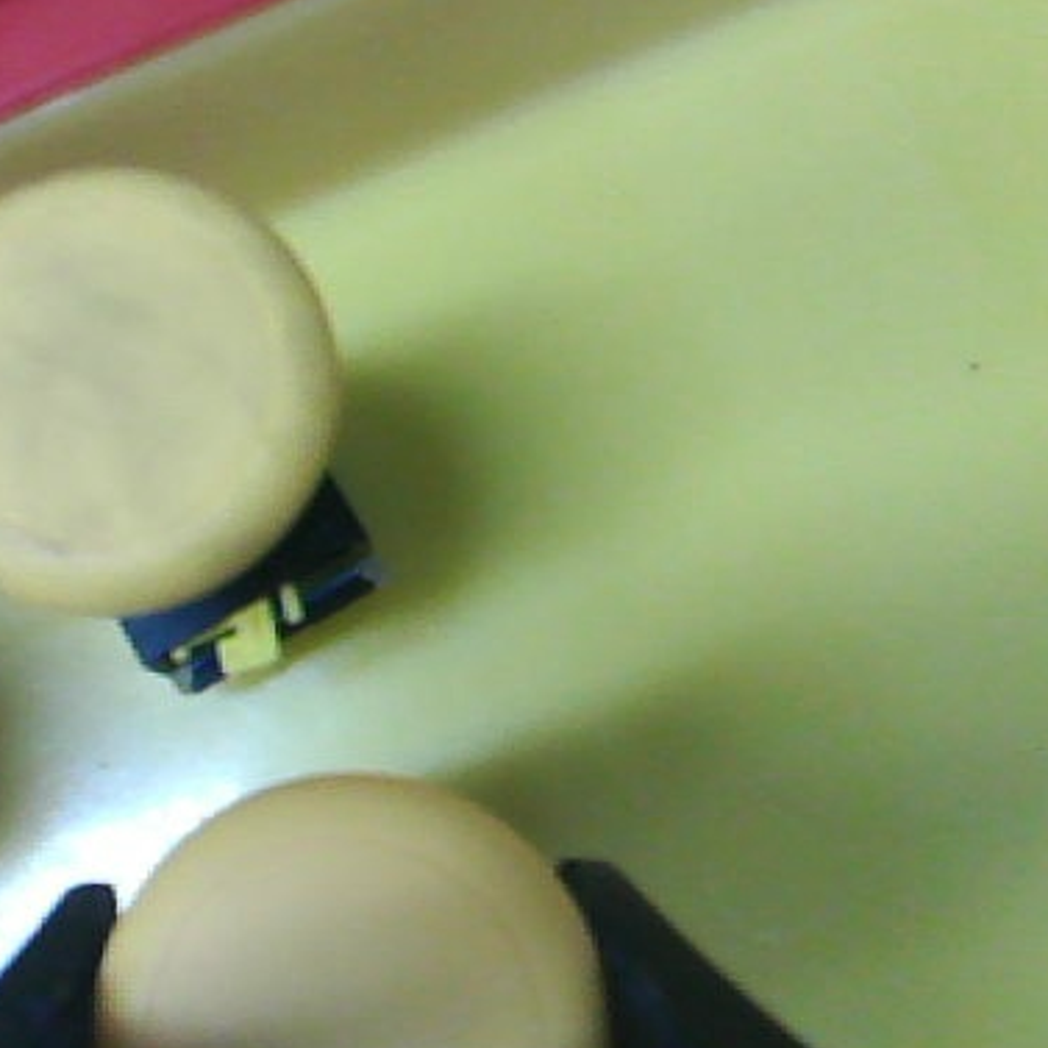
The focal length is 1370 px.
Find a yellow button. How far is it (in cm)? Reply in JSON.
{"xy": [109, 359], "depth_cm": 11.2}
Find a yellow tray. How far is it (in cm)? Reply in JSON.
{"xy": [776, 307], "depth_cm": 18.5}
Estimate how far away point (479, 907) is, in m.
0.095
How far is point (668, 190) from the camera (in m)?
0.189
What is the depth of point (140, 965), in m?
0.095
